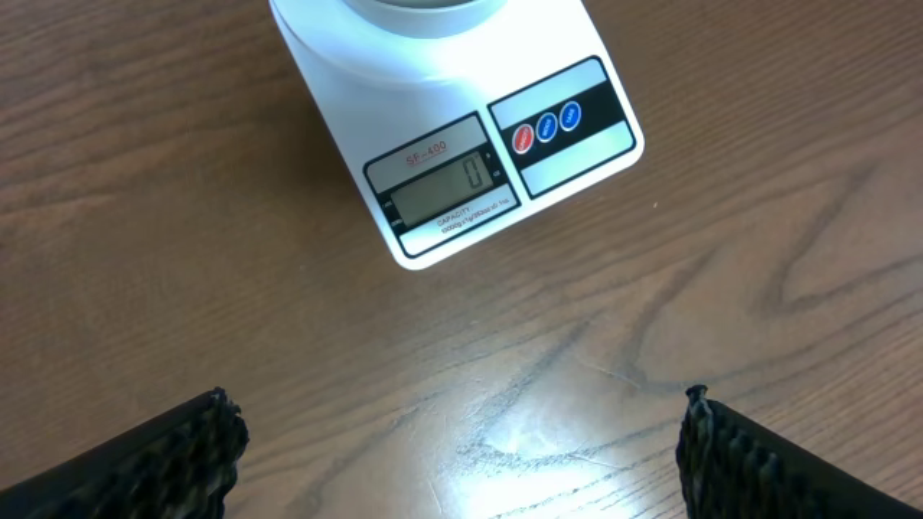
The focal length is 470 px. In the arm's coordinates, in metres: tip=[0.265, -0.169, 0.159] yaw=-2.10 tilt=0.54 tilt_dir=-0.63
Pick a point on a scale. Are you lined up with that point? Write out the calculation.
Scale: at (466, 87)
Going straight down, the gripper lands at: (444, 344)
Error right in the picture ~ 0.009 m
Error up in the picture ~ 0.136 m
Picture right, in the arm's axes = (cos(yaw), sin(yaw)) = (cos(-2.10), sin(-2.10)) = (-0.505, -0.863)
Picture up, in the arm's axes = (-sin(yaw), cos(yaw)) = (0.863, -0.505)
Move = error right * picture right + error up * picture up = 0.009 * (-0.505, -0.863) + 0.136 * (0.863, -0.505) = (0.113, -0.076) m
Goal = tip + move = (0.265, -0.169) + (0.113, -0.076) = (0.378, -0.245) m
Length of the move = sqrt(0.113**2 + (-0.076)**2) = 0.136 m
Lined up (within 0.02 m)? 0.136 >= 0.02, so no
